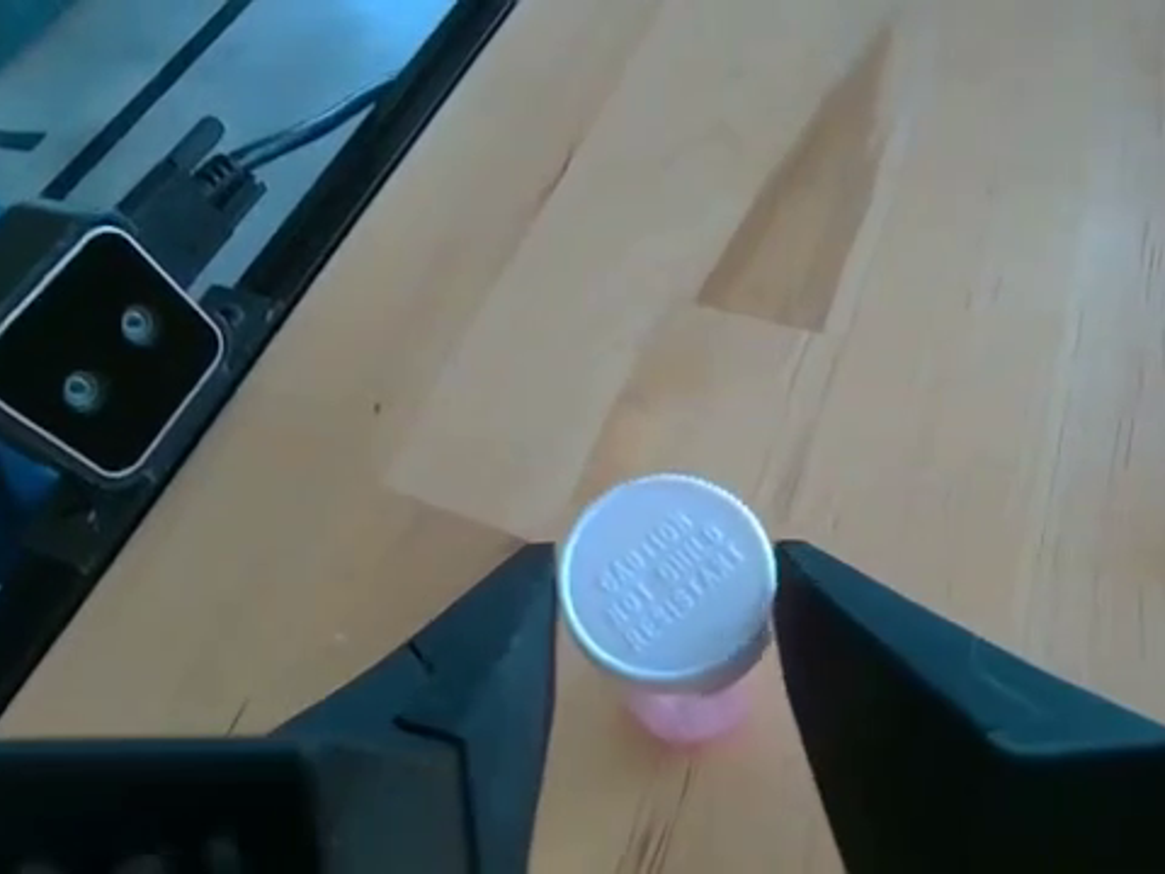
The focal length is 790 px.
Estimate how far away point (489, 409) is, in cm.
18.3
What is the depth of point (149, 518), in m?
0.181
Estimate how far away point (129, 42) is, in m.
1.757
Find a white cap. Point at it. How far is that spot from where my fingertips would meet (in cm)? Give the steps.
Where the fingertips would meet: pixel (680, 572), depth ≈ 10.9 cm
White cap: pixel (666, 576), depth ≈ 9.4 cm
Forward = object depth − fingertip depth = 9.4 − 10.9 = -1.5 cm
Right of the fingertips ≈ -0.3 cm
Down from the fingertips ≈ -0.2 cm
Straight-line distance = √(forward² + right² + down²) = √((-1.5)² + (-0.3)² + (-0.2)²) = 1.5 cm
